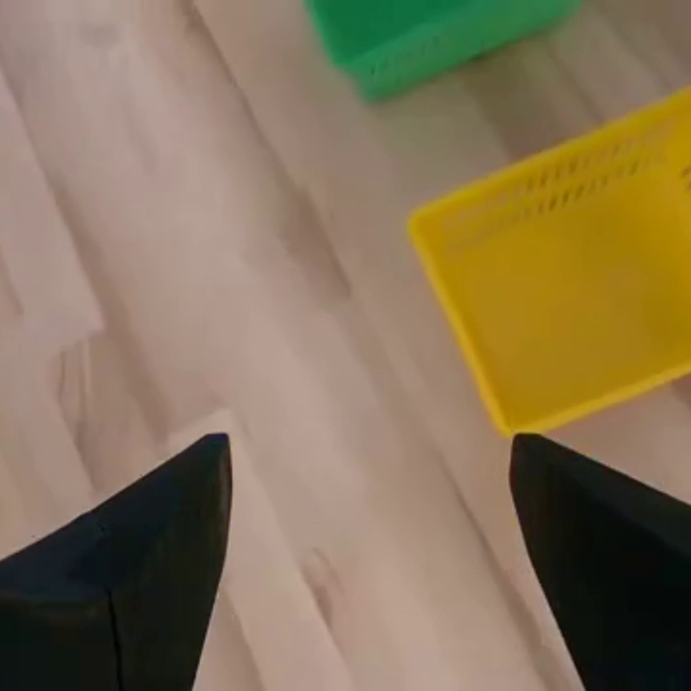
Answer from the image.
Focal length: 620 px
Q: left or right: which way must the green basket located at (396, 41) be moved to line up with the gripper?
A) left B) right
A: A)
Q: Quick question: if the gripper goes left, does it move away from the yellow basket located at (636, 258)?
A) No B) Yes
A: B)
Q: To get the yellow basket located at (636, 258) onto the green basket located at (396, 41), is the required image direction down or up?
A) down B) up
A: B)
